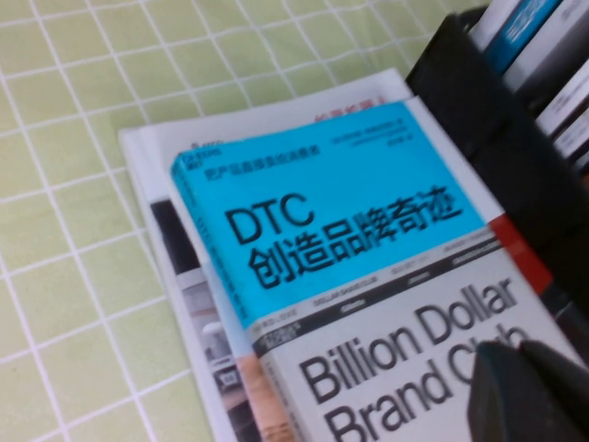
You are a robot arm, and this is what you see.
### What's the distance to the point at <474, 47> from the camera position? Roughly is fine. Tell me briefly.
Somewhere near 367 mm.

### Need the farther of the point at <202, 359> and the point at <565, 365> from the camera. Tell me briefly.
That would be the point at <202, 359>.

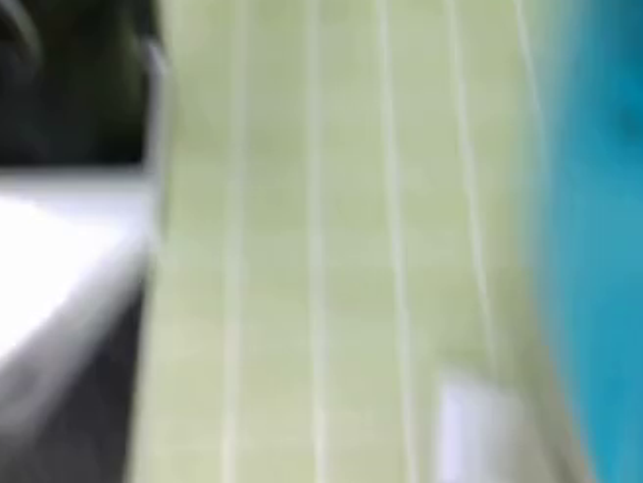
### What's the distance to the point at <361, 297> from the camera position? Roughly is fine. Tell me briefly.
Somewhere near 566 mm.

